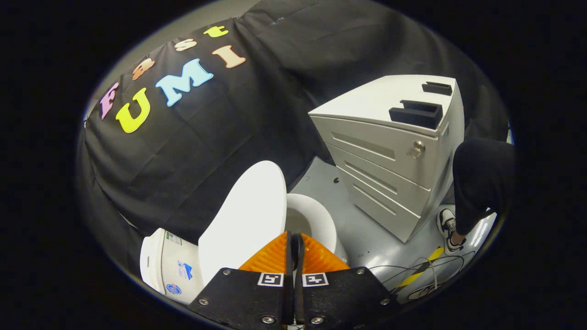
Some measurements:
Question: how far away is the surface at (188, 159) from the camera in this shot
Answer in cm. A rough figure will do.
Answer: 75 cm

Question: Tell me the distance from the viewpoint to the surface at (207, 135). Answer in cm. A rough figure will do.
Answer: 80 cm

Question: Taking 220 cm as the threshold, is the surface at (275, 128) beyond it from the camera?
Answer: No

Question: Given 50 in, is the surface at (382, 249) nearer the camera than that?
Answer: Yes

